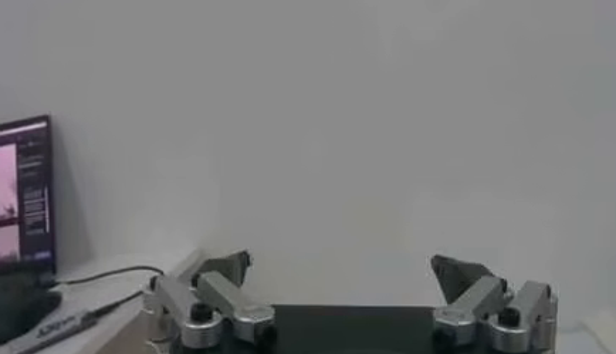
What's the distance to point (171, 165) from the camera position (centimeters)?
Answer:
Estimated at 75.7 centimeters.
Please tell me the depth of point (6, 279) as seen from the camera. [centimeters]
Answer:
74.5 centimeters or so.
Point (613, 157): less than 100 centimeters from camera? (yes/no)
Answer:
Yes.
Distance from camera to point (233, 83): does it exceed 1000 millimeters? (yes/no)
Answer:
No.
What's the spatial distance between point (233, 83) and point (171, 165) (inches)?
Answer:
Looks like 6.6 inches.
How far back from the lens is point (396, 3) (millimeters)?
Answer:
Its depth is about 663 millimeters.
